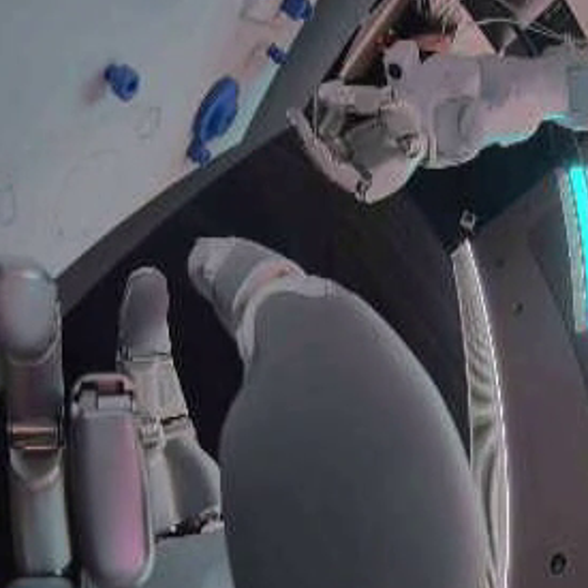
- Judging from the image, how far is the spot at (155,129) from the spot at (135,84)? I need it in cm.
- I get 8.7 cm.
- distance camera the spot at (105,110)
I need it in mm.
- It's 129 mm away.
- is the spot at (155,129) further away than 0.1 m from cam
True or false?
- true
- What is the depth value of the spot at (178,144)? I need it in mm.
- Around 251 mm.
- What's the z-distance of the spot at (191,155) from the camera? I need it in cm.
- Somewhere near 28.0 cm.
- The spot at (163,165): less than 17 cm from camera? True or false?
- false
